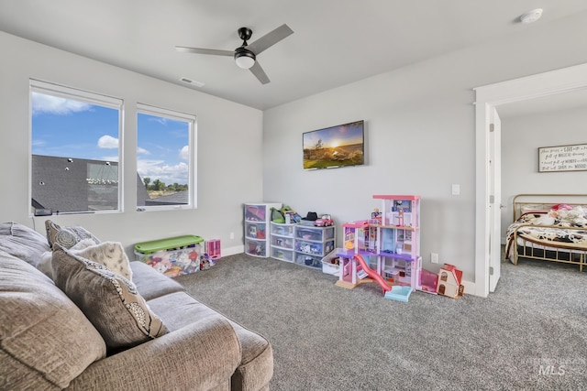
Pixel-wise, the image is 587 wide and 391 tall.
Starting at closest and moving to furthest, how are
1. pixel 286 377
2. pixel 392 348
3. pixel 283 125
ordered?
1. pixel 286 377
2. pixel 392 348
3. pixel 283 125

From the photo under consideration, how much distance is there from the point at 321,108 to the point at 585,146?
446cm

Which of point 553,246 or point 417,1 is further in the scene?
point 553,246

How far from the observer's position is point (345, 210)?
12.4 feet

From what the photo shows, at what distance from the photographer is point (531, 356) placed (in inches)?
67.1

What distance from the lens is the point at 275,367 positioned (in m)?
1.61

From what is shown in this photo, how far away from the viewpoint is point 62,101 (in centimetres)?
297

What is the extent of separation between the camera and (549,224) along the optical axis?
394cm

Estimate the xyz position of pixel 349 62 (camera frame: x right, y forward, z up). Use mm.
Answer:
(681, 3072, 1606)

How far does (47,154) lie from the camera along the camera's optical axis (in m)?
2.87

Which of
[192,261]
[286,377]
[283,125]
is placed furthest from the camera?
[283,125]

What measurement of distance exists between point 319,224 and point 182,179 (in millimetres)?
2245

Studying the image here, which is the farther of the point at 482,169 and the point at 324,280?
the point at 324,280

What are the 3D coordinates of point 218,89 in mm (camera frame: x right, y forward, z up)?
(-1134, 3859, 1614)

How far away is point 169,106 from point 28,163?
5.54 ft

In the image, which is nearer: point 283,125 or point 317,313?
point 317,313

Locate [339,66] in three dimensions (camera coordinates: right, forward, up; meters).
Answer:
(0.58, 3.16, 1.61)

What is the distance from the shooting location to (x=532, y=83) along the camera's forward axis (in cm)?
240

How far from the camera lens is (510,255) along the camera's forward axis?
397cm

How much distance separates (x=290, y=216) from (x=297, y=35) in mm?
2459

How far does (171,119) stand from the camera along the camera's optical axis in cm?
383

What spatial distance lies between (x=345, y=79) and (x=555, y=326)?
336 cm

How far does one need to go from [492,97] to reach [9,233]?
424cm
